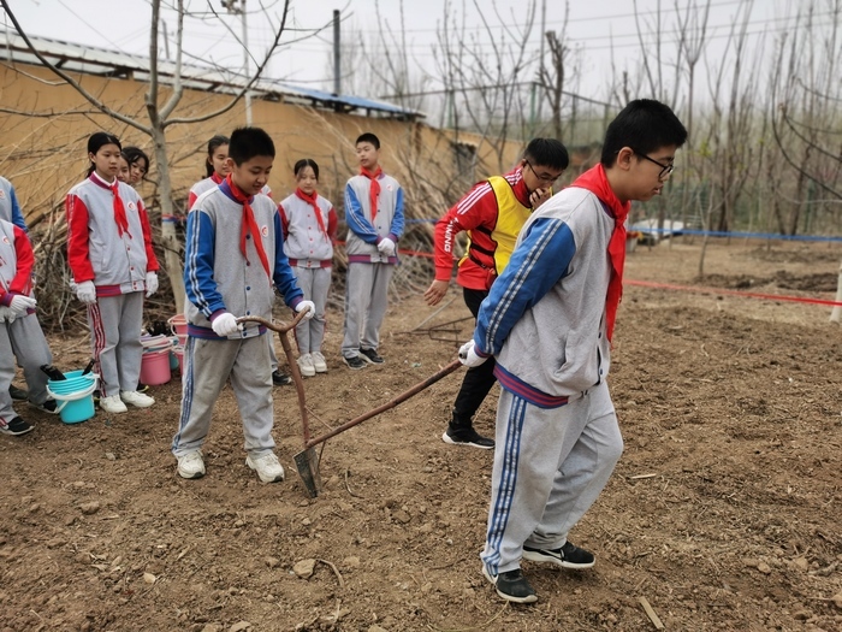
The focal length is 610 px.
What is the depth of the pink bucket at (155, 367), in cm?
454.3
